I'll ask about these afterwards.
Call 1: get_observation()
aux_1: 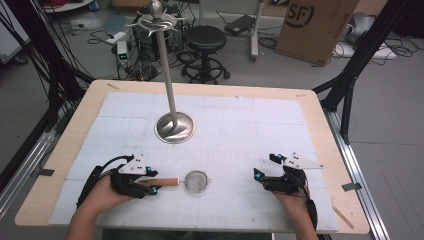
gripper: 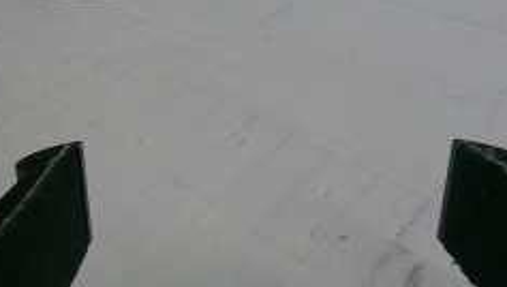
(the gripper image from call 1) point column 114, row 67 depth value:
0.247 metres
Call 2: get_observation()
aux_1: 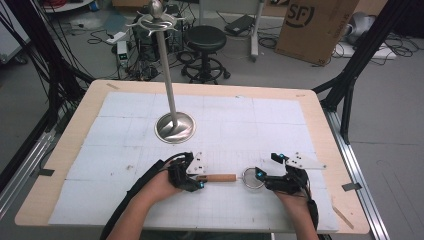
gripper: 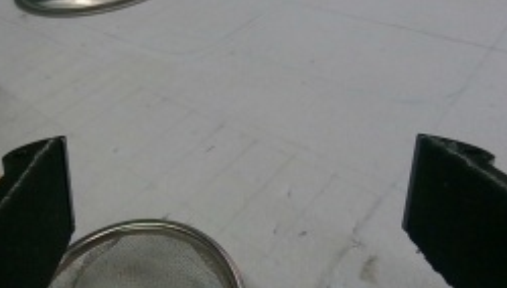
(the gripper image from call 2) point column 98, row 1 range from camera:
0.326 metres
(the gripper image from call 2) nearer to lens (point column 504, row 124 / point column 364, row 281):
Point column 364, row 281
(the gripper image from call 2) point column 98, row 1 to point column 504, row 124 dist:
0.276 metres
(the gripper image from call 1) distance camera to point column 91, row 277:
0.150 metres
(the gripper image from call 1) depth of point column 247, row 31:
0.268 metres
